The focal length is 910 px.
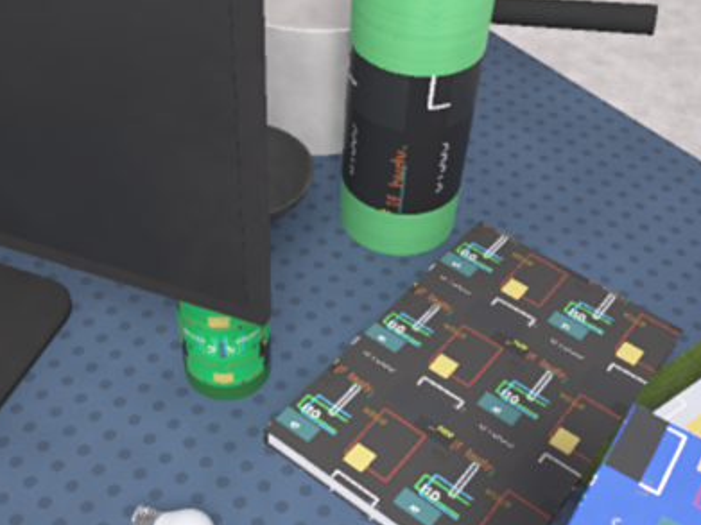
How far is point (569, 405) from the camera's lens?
1.849 ft

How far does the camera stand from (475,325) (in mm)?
606

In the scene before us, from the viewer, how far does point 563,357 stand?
590mm

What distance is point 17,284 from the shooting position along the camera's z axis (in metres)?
0.620

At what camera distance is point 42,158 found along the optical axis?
15.86 inches

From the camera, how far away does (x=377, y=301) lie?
63.8 centimetres

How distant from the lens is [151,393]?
1.884ft

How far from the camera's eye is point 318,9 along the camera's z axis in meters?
0.866
